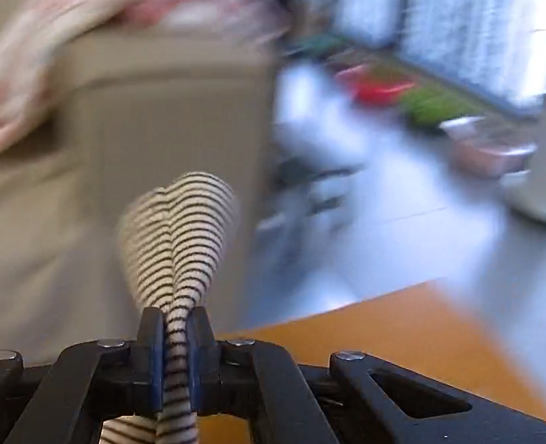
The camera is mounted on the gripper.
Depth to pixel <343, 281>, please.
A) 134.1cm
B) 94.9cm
A
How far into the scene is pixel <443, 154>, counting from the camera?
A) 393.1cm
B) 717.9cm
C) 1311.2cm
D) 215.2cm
D
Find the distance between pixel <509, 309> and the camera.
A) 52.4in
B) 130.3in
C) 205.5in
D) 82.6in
A
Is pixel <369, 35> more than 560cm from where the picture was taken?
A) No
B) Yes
A
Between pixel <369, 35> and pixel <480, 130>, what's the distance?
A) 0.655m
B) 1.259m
B
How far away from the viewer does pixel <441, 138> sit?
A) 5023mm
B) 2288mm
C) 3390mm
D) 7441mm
B
